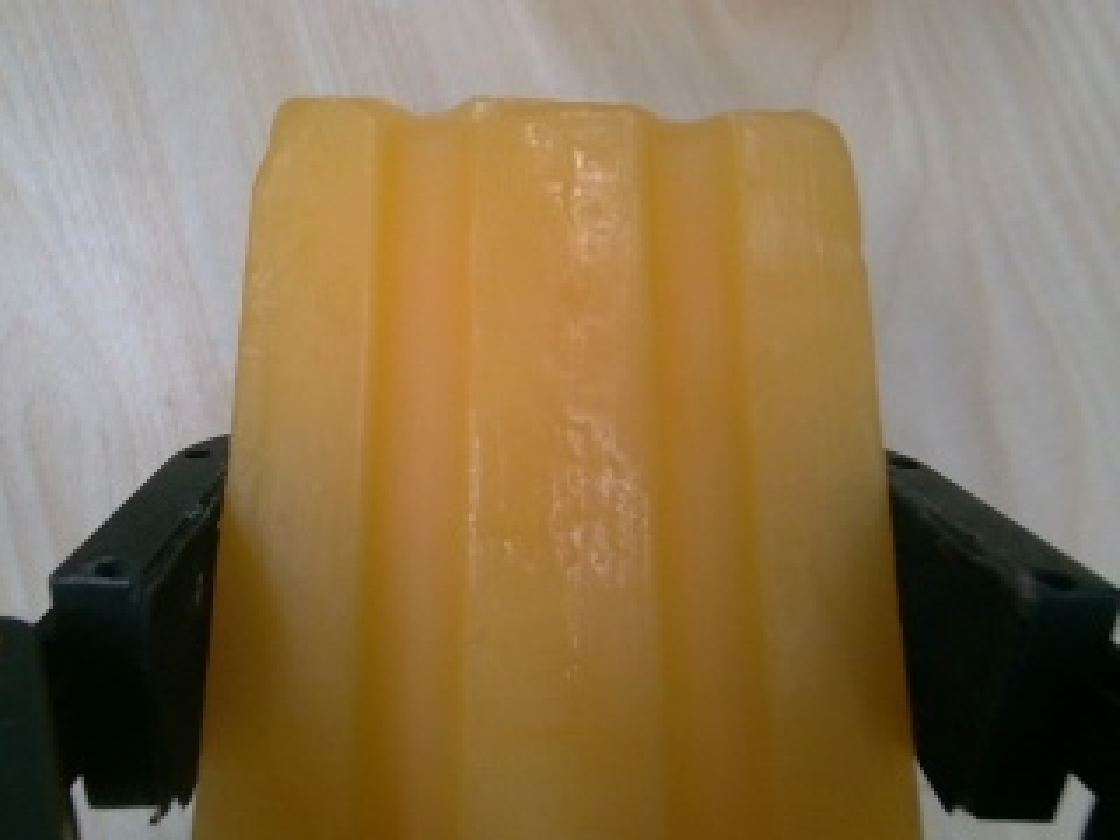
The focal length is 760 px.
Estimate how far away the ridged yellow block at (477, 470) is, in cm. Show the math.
True size ≈ 6.5 cm
Endpoints: (232, 470), (880, 470)
Apparent size = 880 - 232 = 648 px
Depth = focal length × true size / apparent size = 760 × 6.5 / 648 = 7.6 cm
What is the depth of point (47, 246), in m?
0.154
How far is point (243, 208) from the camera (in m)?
0.156
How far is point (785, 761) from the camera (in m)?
0.071
